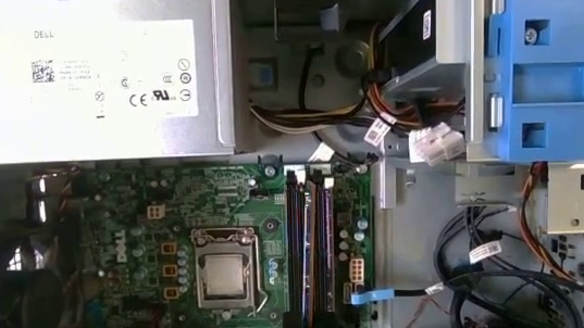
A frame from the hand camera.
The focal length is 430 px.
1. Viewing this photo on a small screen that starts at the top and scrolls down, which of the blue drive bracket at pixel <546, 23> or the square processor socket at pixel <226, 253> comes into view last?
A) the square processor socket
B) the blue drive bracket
A)
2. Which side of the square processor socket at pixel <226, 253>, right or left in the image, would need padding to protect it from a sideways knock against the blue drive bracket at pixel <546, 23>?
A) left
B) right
B)
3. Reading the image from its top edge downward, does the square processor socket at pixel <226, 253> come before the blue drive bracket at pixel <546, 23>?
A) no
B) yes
A)
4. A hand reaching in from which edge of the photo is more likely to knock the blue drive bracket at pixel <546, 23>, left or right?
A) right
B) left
A)
